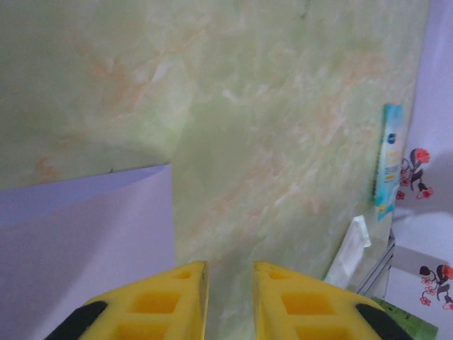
1. How far is the paper seen at (x=81, y=237) from the end effector fingertips?
About 0.071 m
